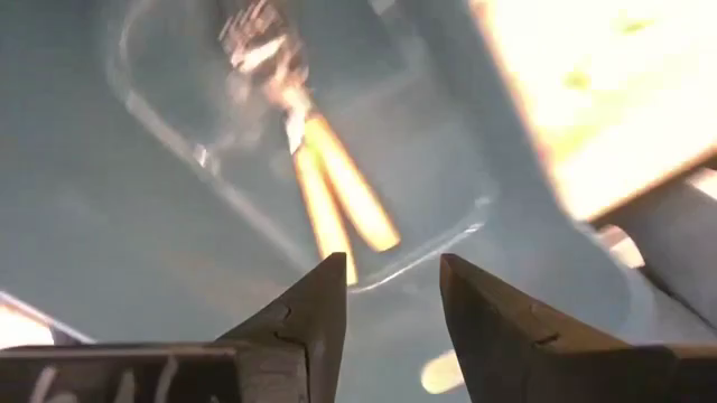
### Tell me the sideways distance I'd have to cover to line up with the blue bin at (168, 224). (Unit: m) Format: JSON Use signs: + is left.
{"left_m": 0.107}

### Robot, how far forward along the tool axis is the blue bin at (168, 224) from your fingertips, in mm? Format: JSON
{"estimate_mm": 70}

